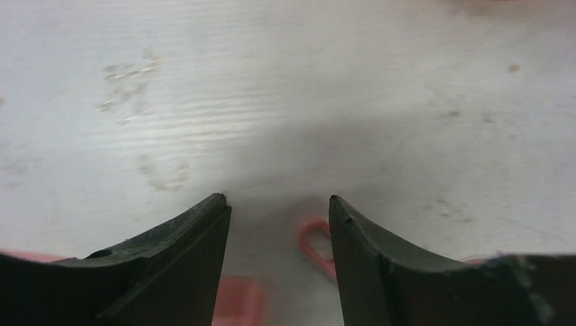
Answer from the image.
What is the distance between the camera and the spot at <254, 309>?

Looking through the camera, the spot at <254, 309> is about 6.1 inches away.

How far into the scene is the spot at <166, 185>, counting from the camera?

The camera is separated from the spot at <166, 185> by 5.9 inches.

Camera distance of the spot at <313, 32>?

The picture puts the spot at <313, 32> at a depth of 5.8 inches.

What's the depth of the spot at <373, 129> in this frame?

The depth of the spot at <373, 129> is 6.1 inches.

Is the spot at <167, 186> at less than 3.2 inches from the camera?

no

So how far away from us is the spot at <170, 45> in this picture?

The picture puts the spot at <170, 45> at a depth of 5.7 inches.

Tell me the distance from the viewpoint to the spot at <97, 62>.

The picture puts the spot at <97, 62> at a depth of 5.6 inches.

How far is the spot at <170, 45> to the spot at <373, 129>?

The direct distance between the spot at <170, 45> and the spot at <373, 129> works out to 4.4 inches.

